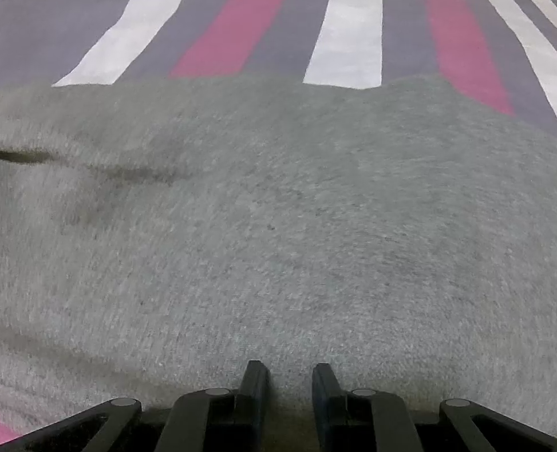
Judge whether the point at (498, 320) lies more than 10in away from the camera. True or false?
false
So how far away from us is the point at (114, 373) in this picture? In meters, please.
0.138m
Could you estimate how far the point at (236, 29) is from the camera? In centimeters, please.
35.3cm
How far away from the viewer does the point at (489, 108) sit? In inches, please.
10.1in
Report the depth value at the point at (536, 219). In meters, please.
0.197m
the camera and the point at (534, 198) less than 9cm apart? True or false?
false
